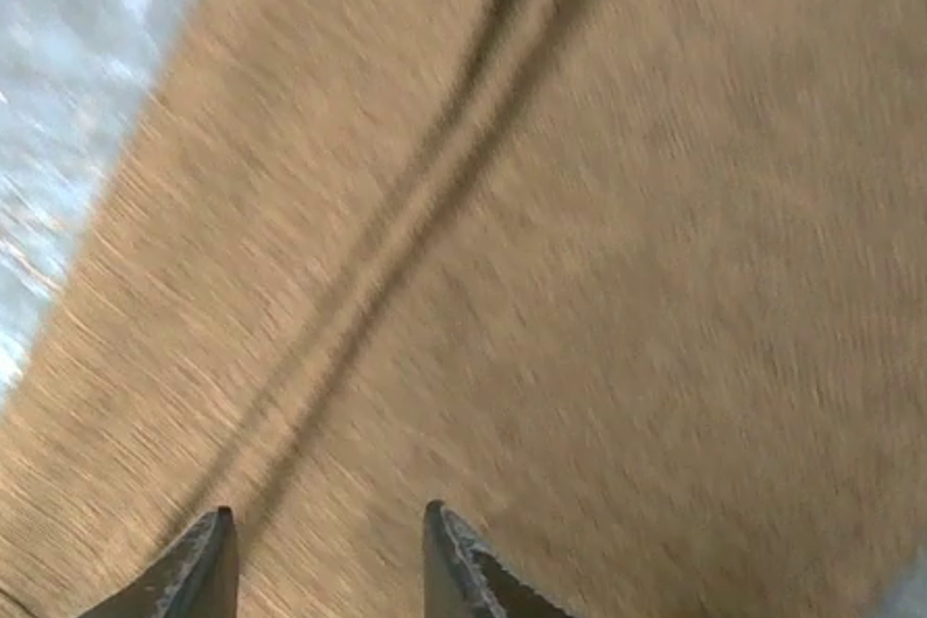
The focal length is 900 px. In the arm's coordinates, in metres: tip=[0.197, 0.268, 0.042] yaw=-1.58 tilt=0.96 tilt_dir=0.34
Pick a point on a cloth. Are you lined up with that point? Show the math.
Cloth: pixel (626, 236)
Where the gripper would land if lowered vertically: (404, 510)
Error right in the image: about 0.043 m
Error up in the image: about 0.050 m
Image right, in the arm's axes = (cos(yaw), sin(yaw)) = (cos(-1.58), sin(-1.58)) = (-0.009, -1.000)
Image up, in the arm's axes = (-sin(yaw), cos(yaw)) = (1.000, -0.009)
Move = error right * image right + error up * image up = 0.043 * (-0.009, -1.000) + 0.050 * (1.000, -0.009) = (0.050, -0.043) m
New position = tip + move = (0.197, 0.268) + (0.050, -0.043) = (0.247, 0.225) m
Distance to move = sqrt(0.050^2 + (-0.043)^2) = 0.066 m
Lined up (within 0.02 m)? 0.066 >= 0.02, so no
